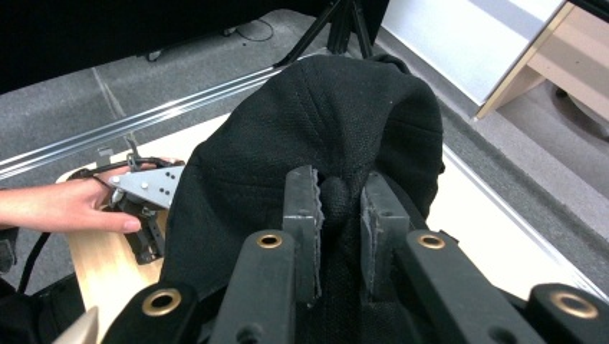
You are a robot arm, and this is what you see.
Find a black cap. Give the pixel, then the depth in inches. (Use 'skip' if it's out of view.) <309, 136>, 4.4 inches
Say how far the spot at <275, 285> is from the spot at <98, 88>. approx. 66.0 inches
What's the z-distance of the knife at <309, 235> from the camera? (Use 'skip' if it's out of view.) skip
